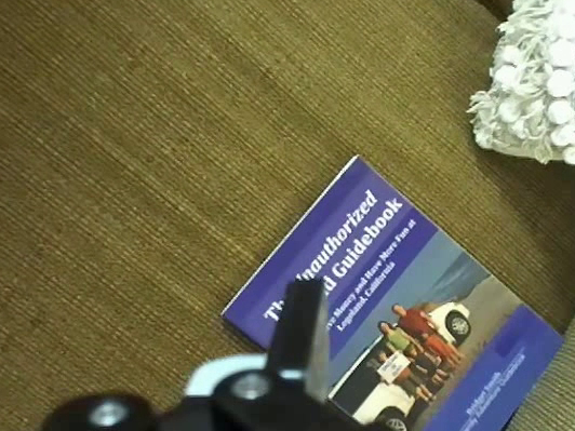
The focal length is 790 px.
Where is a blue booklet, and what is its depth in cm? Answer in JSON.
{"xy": [445, 346], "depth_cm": 61.8}
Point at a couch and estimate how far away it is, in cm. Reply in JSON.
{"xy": [171, 16], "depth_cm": 57.2}
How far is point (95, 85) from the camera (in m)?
0.558
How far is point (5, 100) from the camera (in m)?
0.544
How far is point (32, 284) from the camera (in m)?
0.555
